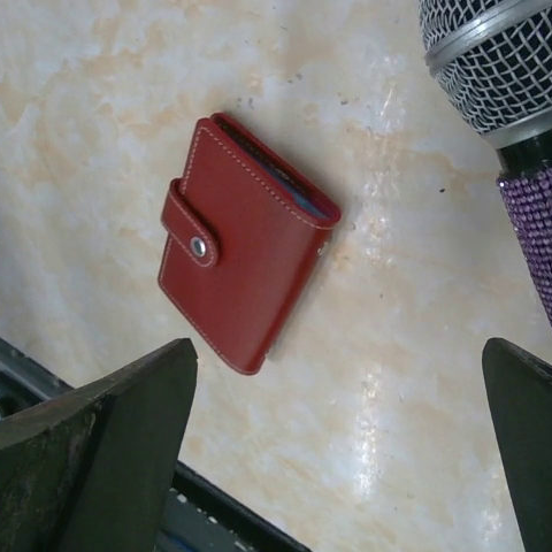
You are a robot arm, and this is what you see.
Is the red card holder at (248, 217) still farther away than 1.8 inches along the line the tool tip is pointing? Yes.
I need to line up with the red card holder at (248, 217). How far sideways? 1.5 inches left.
